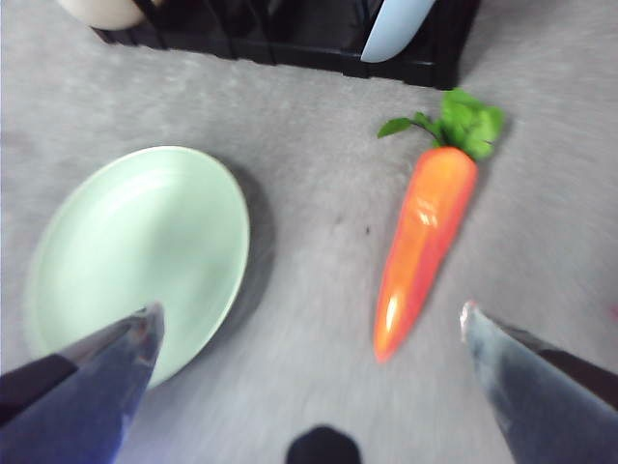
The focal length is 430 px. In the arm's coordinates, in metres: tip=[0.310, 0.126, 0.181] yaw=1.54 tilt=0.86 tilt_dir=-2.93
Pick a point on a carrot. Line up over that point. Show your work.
Carrot: at (425, 242)
Spot straight below the gripper: (383, 381)
Error right in the image ≈ 0.036 m
Error up in the image ≈ 0.078 m
Image right, in the arm's axes = (cos(yaw), sin(yaw)) = (cos(1.54), sin(1.54)) = (0.031, 1.000)
Image up, in the arm's axes = (-sin(yaw), cos(yaw)) = (-1.000, 0.031)
Move = error right * image right + error up * image up = 0.036 * (0.031, 1.000) + 0.078 * (-1.000, 0.031) = (-0.077, 0.038) m
Goal = tip + move = (0.310, 0.126) + (-0.077, 0.038) = (0.233, 0.164) m
Distance to move = sqrt((-0.077)^2 + 0.038^2) = 0.086 m
Already lined up (within 0.02 m)? 0.086 >= 0.02, so no
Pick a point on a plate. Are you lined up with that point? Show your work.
Plate: at (135, 242)
Spot straight below the gripper: (383, 381)
Error right in the image ≈ -0.206 m
Error up in the image ≈ 0.119 m
Image right, in the arm's axes = (cos(yaw), sin(yaw)) = (cos(1.54), sin(1.54)) = (0.031, 1.000)
Image up, in the arm's axes = (-sin(yaw), cos(yaw)) = (-1.000, 0.031)
Move = error right * image right + error up * image up = -0.206 * (0.031, 1.000) + 0.119 * (-1.000, 0.031) = (-0.125, -0.202) m
Goal = tip + move = (0.310, 0.126) + (-0.125, -0.202) = (0.185, -0.076) m
Distance to move = sqrt((-0.125)^2 + (-0.202)^2) = 0.238 m
Lined up (within 0.02 m)? 0.238 >= 0.02, so no
